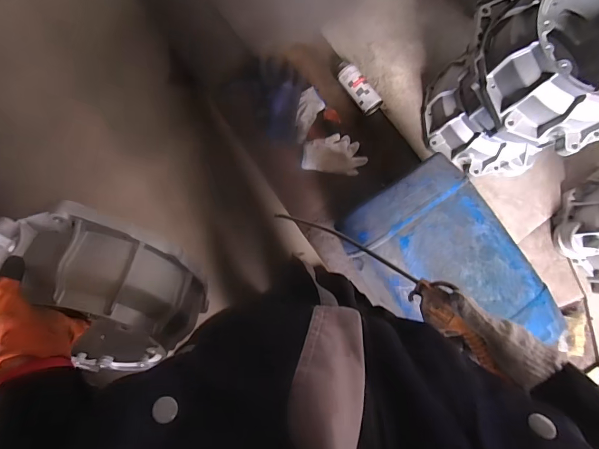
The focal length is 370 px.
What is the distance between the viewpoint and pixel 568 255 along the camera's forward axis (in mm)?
1003

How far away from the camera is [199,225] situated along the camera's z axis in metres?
1.316

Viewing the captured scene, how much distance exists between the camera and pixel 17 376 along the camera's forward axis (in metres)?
0.378

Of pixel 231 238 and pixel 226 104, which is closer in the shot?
pixel 226 104

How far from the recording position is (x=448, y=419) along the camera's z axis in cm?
19.5

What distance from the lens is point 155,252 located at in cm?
55.1

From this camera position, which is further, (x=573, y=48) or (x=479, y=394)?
(x=573, y=48)

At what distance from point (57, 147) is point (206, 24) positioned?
29.39 inches

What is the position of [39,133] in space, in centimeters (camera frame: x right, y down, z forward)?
(-93.8, -32.6, 131.6)

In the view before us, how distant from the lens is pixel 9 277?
18.19 inches

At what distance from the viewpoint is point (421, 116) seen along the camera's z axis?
101.4 cm

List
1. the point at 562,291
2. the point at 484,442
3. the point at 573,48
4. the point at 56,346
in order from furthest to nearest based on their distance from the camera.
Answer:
the point at 562,291 → the point at 573,48 → the point at 56,346 → the point at 484,442

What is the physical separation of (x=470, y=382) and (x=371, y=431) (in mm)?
79

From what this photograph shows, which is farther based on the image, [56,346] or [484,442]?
[56,346]

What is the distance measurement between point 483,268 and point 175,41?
104.1 cm

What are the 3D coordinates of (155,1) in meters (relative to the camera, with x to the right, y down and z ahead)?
(-0.416, -0.644, 1.056)

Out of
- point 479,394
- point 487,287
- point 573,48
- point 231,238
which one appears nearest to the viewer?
point 479,394

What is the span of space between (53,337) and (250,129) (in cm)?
70.6

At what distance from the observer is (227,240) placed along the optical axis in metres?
1.317

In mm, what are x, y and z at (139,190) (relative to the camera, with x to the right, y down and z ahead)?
(-579, -121, 1322)

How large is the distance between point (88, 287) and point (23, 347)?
0.113m

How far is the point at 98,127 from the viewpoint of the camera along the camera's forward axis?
1336 mm

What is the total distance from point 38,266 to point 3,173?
3.581ft
